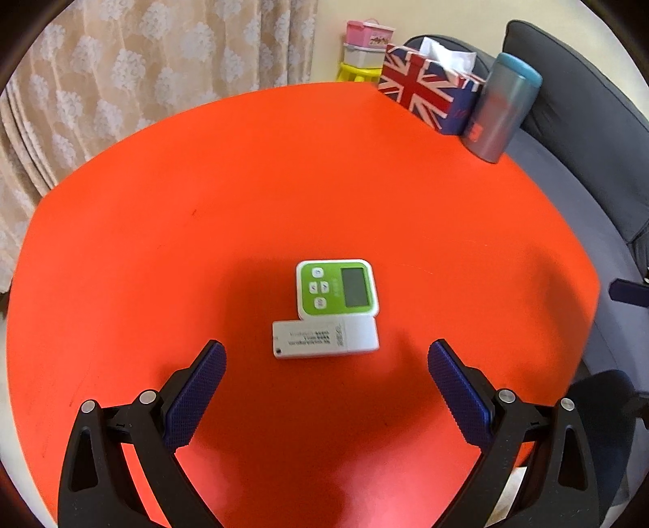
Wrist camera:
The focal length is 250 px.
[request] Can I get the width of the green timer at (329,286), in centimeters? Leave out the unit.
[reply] 4.8
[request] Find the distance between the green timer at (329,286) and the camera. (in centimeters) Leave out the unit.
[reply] 14.8
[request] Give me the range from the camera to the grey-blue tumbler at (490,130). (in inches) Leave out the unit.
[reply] 9.1
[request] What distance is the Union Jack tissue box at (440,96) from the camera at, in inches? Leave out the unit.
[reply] 9.6
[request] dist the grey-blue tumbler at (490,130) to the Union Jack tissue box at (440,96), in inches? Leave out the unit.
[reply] 3.1
